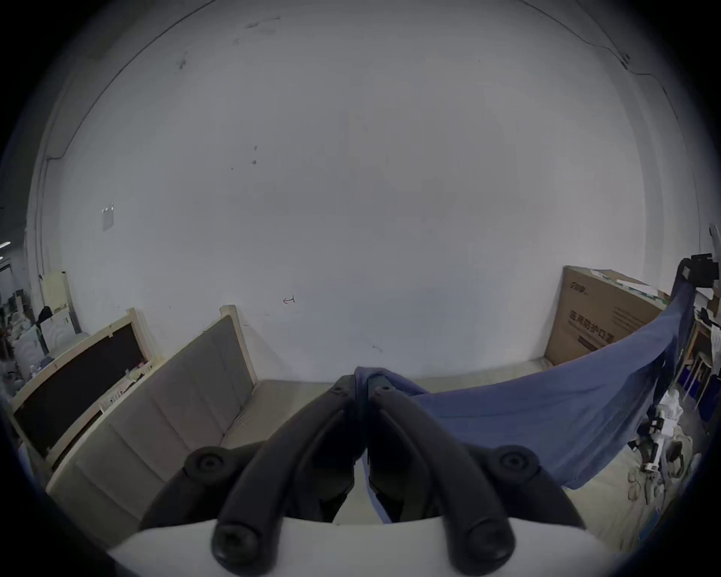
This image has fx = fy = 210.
[request] From where the camera stands, is the spot at pixel (211, 180) or the spot at pixel (512, 329) closer?
[reply] the spot at pixel (211, 180)
[request] What's the distance to the spot at pixel (367, 181) from the camera position? Round it.
[reply] about 26 inches
[request] Next, the distance between the spot at pixel (367, 181) and the spot at pixel (211, 180). Round it.
[reply] about 25 inches
[request] Order the spot at pixel (175, 240) and the spot at pixel (259, 139) by distance to the camera: which is closest?
[reply] the spot at pixel (259, 139)
